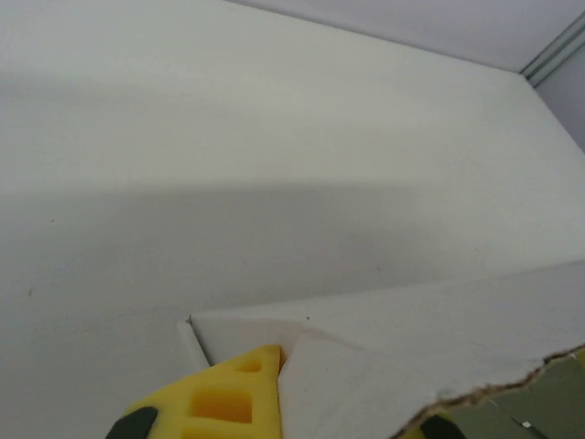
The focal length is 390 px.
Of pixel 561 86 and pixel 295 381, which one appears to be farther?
pixel 561 86

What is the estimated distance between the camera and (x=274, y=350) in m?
0.088

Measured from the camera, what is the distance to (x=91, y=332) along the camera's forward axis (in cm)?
16.8

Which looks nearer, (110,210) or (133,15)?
(110,210)

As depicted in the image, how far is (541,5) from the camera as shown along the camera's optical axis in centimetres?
53.5

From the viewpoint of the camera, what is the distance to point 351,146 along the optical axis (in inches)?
12.86

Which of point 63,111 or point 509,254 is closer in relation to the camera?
point 63,111

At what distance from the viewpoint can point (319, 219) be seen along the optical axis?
26.5 cm

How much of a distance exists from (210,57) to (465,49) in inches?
16.47

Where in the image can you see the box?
[449, 315]

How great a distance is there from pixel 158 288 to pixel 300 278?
82 millimetres

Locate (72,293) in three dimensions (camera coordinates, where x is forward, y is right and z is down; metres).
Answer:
(0.173, -0.099, 0.033)

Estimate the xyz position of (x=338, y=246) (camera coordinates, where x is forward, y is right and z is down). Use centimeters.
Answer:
(25.9, 3.0, 1.8)

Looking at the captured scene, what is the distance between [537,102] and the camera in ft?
1.987

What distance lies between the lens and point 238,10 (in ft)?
1.193

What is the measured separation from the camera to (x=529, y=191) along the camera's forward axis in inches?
16.90

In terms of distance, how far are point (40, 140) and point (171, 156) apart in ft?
0.228

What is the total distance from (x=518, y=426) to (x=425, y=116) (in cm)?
29.6
